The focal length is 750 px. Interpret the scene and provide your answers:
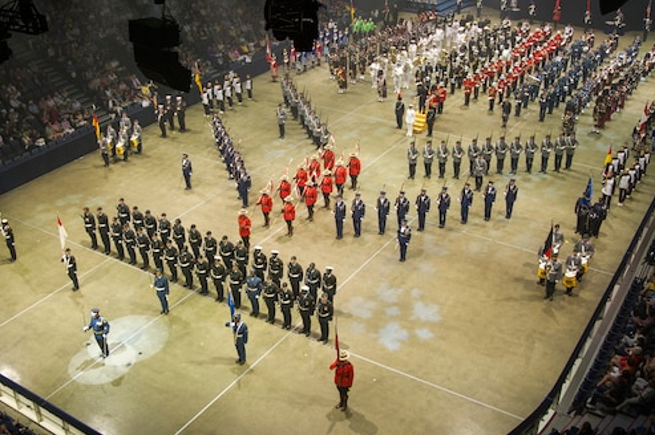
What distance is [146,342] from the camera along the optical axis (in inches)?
560

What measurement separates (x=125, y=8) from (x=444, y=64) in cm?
1328

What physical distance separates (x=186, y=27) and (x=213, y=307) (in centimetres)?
1934

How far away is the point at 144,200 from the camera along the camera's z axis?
20.1 metres

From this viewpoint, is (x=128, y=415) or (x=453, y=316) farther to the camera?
(x=453, y=316)

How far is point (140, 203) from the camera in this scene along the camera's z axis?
787 inches

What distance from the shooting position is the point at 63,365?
1375cm

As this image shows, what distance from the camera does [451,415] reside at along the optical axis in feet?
40.2

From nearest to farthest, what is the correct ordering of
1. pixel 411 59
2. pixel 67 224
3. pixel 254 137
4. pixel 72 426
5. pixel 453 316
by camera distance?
pixel 72 426, pixel 453 316, pixel 67 224, pixel 254 137, pixel 411 59

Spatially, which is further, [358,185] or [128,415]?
[358,185]

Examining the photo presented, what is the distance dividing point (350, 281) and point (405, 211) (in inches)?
88.3

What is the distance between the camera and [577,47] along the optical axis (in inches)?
1163

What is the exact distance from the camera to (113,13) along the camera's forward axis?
30058 millimetres

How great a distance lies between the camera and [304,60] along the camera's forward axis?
31292mm

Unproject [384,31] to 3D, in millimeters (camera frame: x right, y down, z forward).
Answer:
(2587, -8472, 34089)

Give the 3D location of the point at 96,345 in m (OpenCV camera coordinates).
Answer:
(-4.43, 2.45, 14.23)

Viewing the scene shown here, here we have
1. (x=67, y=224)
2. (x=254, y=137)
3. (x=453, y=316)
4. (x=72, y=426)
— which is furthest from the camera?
(x=254, y=137)

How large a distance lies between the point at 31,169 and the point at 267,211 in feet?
26.0

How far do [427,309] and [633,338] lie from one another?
3988 millimetres

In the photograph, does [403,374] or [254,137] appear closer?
[403,374]

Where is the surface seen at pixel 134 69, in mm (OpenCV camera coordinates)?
(-7335, -5638, 28404)

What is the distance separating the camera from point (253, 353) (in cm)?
1379

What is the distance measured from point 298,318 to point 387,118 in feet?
40.8
